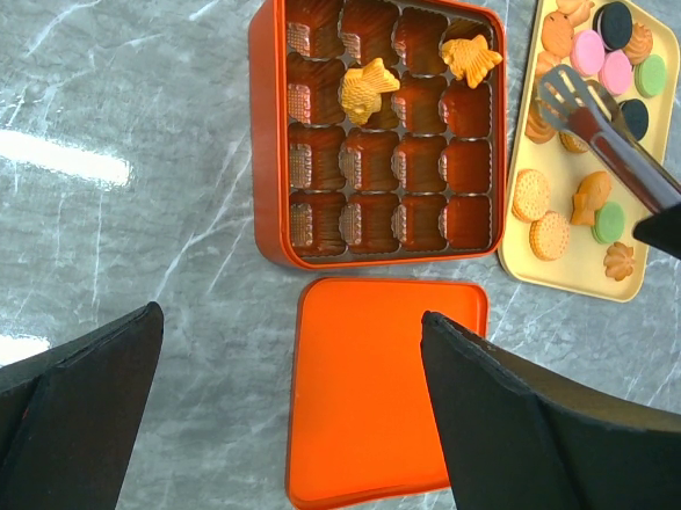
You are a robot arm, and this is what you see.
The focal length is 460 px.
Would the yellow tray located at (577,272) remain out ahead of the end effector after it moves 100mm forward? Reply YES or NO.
YES

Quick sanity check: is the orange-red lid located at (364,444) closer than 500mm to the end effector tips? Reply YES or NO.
YES

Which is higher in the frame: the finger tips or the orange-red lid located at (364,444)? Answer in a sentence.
The finger tips are higher in the frame.

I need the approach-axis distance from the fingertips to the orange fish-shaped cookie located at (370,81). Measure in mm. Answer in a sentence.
In the pointing direction, the distance still to close between the jaws and the orange fish-shaped cookie located at (370,81) is 208mm.

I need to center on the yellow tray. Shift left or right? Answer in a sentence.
Horizontally, the yellow tray is offset from the gripper to the right.

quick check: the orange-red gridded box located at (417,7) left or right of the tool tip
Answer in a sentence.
The side of the gripper that the orange-red gridded box located at (417,7) is on is the right.

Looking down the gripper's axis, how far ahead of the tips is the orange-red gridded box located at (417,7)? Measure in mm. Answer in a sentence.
Depth-wise, along the approach, the orange-red gridded box located at (417,7) lies in front of the fingers by 253mm.

